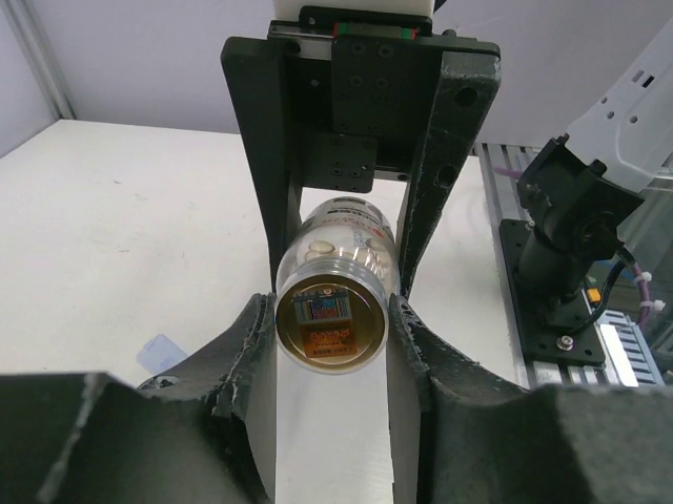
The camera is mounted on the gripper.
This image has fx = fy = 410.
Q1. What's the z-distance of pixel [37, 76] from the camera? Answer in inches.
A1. 26.6

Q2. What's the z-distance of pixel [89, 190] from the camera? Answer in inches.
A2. 21.5

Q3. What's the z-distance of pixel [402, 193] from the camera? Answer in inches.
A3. 21.7

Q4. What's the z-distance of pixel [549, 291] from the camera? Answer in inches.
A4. 15.8

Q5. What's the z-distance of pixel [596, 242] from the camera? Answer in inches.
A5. 13.3

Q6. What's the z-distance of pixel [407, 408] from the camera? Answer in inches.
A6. 3.3

